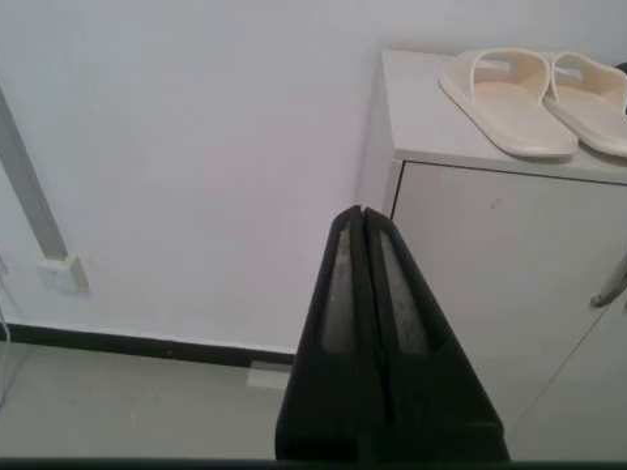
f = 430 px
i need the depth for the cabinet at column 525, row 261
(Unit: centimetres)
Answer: 43 centimetres
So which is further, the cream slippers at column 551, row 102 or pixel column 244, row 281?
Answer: Pixel column 244, row 281
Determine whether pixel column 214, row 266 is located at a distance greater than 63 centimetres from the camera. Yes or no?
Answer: Yes
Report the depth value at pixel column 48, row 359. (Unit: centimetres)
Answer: 104 centimetres
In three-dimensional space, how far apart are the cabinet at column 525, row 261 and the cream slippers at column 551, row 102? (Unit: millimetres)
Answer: 166 millimetres
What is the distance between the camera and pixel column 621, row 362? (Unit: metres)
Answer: 0.53 metres
